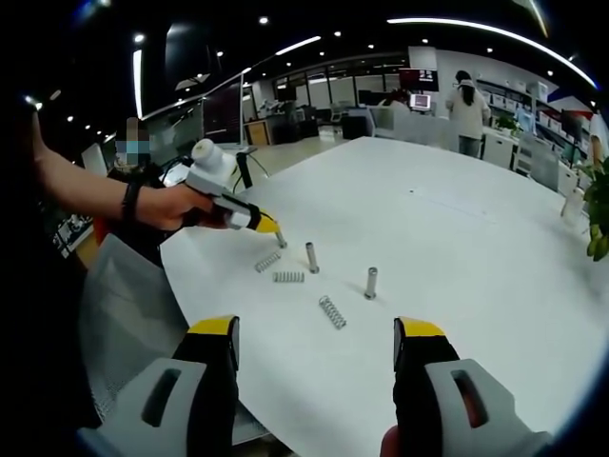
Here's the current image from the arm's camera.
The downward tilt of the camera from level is 35°.
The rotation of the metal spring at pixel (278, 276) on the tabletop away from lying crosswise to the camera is 6°.
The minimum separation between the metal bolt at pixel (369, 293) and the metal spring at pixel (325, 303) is 4.8 centimeters.
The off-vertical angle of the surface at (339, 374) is 90°.
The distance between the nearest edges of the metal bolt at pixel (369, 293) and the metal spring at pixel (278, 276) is 10.1 centimeters.
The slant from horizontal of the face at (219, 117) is 78°.
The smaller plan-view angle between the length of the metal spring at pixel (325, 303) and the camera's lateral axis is 63°.
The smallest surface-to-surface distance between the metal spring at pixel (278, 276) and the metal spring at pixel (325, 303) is 5.4 centimeters.
